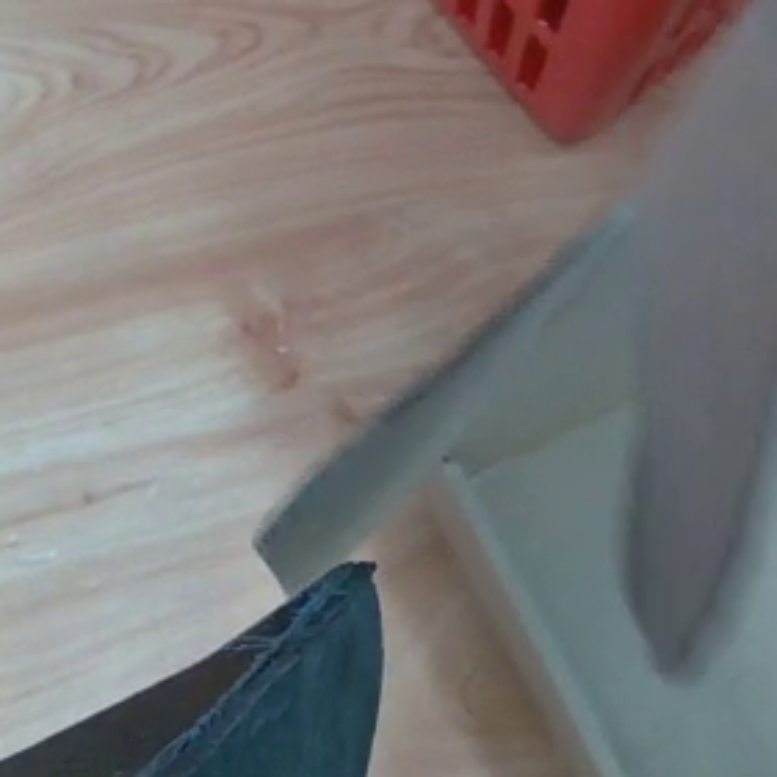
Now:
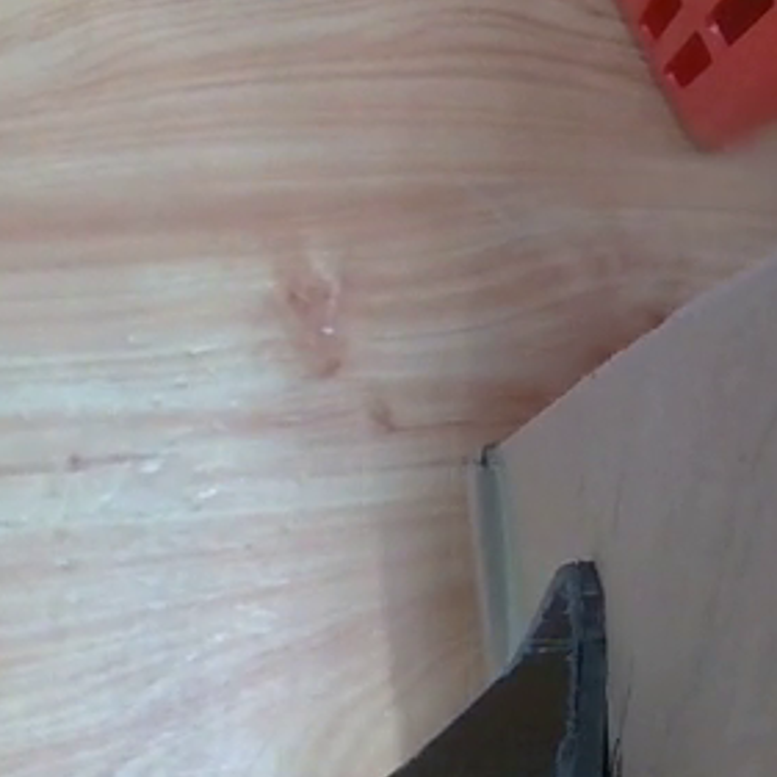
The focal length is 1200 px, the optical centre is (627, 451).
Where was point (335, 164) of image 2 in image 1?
[261, 213]
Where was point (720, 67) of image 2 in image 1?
[555, 56]
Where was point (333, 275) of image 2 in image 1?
[277, 303]
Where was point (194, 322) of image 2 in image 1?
[168, 363]
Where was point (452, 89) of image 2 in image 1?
[346, 136]
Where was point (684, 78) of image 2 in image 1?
[532, 81]
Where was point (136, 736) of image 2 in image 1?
hidden
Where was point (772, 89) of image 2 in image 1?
[598, 57]
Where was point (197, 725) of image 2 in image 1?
hidden
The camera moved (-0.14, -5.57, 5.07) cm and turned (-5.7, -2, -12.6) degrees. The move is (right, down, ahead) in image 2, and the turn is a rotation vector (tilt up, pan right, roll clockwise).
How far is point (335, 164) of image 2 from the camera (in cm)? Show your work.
Same point in image 1: (261, 213)
Lens distortion: small
Without the rotation = (261, 213) rotated by (5.7, 2, 12.6) degrees = (371, 18)
Disparity in y = 18 - 164 = -146 px
Pixels from centre = 18 - 451 = -433 px
Depth = (focal length * move down - pixels from centre * move ahead) / disparity = (1200 * (-5.57) - (-433) * 5.07) / (-146) = (-6684 - (-2195.31)) / (-146) = -4488.69 / (-146) = 30.7 cm
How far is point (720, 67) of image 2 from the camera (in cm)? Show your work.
Same point in image 1: (555, 56)
Lens distortion: small
Without the rotation = (555, 56) rotated by (5.7, 2, 12.6) degrees = (699, -82)
Disparity in y = -82 - 67 = -149 px
Pixels from centre = -82 - 451 = -533 px
Depth = (focal length * move down - pixels from centre * move ahead) / disparity = (1200 * (-5.57) - (-533) * 5.07) / (-149) = (-6684 - (-2702.31)) / (-149) = -3981.69 / (-149) = 26.7 cm
